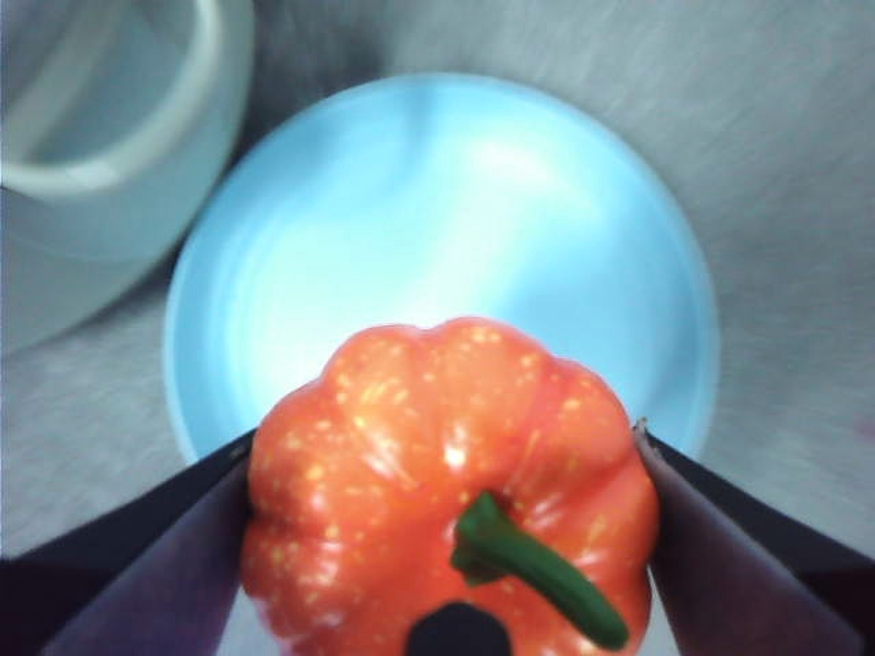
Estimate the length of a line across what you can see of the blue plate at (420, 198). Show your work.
Real span ≈ 19.7 cm
Opposite edges: (177, 269), (703, 263)
Span in pixels = √((703 − 177)² + (269 − 263)²) = 526 px
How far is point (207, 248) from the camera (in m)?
0.238
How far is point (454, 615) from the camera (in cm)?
7.5
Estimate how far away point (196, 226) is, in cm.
23.4
